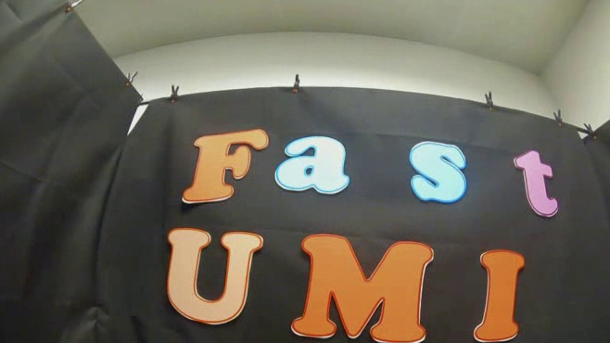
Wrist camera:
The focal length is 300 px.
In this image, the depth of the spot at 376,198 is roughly 30.0 in.
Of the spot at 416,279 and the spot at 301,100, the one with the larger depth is the spot at 301,100.
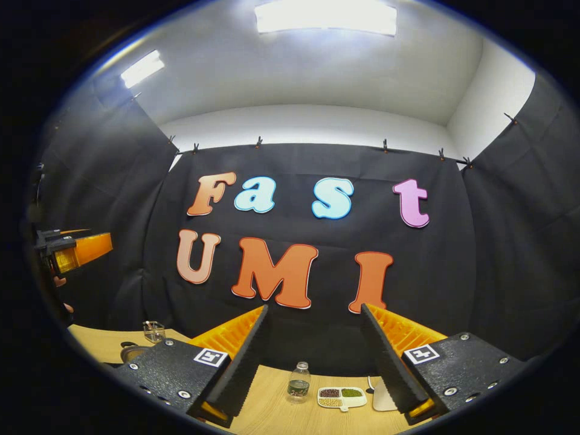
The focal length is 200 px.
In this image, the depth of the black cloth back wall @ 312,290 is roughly 26.8 in.
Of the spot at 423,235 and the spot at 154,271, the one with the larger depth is the spot at 154,271.
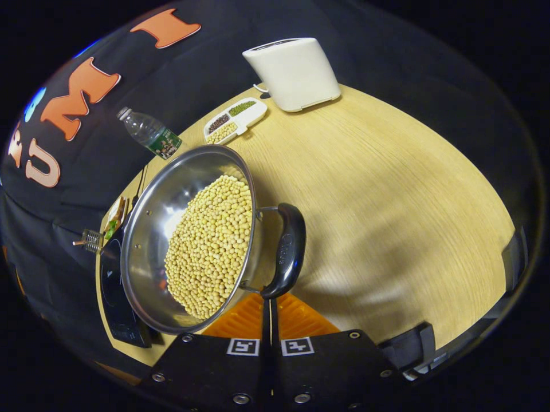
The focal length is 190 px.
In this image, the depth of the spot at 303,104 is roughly 10.9 in.
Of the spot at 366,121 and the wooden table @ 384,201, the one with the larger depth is the spot at 366,121.
